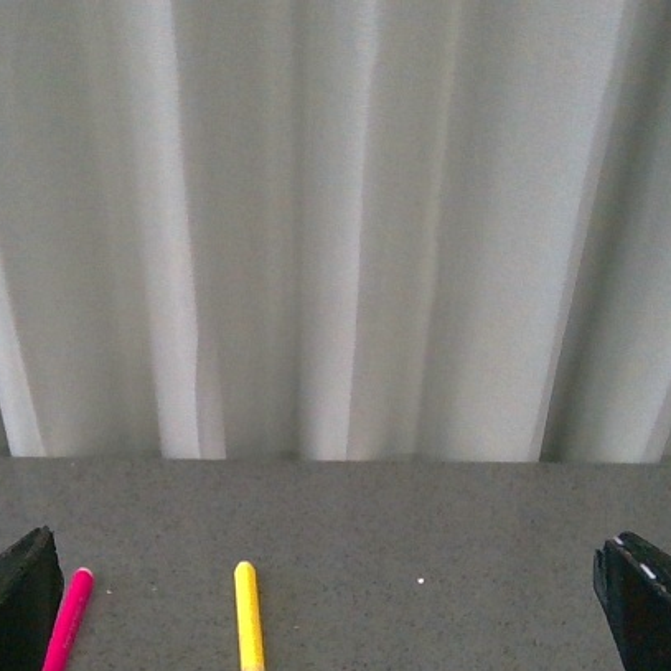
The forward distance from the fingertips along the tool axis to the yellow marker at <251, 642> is 22 centimeters.
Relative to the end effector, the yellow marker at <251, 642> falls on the left.
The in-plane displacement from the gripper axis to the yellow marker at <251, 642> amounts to 2 centimeters left and 29 centimeters down.
